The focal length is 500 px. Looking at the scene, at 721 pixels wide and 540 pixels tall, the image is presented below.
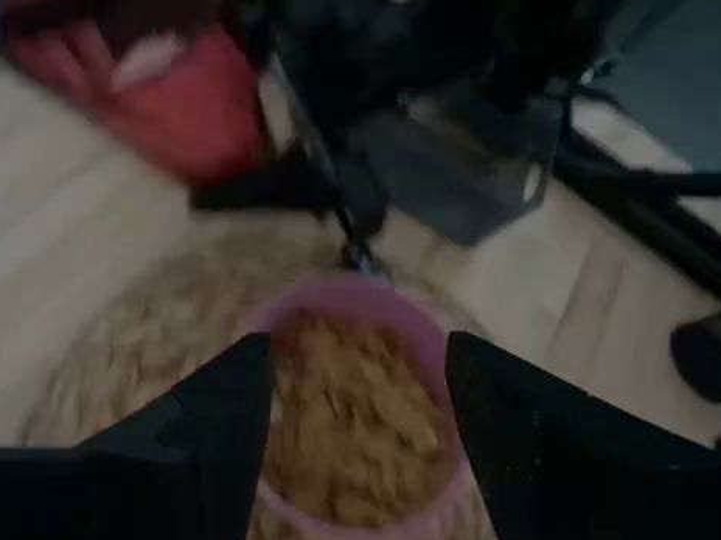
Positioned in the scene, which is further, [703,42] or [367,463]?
[703,42]

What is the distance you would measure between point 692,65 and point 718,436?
2881 mm

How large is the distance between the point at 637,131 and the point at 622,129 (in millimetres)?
28

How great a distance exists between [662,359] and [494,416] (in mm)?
511

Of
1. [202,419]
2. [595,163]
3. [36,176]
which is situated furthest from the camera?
[595,163]

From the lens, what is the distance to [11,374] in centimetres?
29.9

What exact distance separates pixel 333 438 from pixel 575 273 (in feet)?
1.140

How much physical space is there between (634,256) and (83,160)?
1.821ft

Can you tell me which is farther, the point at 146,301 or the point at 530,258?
the point at 530,258

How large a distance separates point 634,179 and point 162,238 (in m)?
0.481

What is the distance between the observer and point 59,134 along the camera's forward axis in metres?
0.384

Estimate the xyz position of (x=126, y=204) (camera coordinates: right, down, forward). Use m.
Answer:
(-0.182, -0.052, 0.379)

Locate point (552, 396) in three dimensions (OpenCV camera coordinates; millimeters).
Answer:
(28, 19, 77)

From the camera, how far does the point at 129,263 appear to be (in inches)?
14.11

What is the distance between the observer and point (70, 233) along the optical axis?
1.157ft

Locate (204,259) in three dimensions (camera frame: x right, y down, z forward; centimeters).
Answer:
(-11.9, -0.8, 37.6)

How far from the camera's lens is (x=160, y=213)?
38.6 cm

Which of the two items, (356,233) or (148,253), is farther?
(148,253)

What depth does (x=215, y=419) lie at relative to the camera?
0.065m

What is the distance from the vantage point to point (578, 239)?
0.548 metres

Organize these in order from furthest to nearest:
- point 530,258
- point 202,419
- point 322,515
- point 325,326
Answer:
point 530,258, point 325,326, point 322,515, point 202,419

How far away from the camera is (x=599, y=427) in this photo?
67mm

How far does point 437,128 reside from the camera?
1.431 ft
